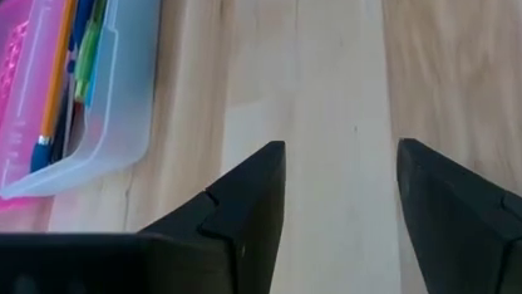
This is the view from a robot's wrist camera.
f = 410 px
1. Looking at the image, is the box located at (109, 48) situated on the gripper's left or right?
Left, that's it.
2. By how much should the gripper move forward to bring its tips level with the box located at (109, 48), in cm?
Approximately 12.6 cm.
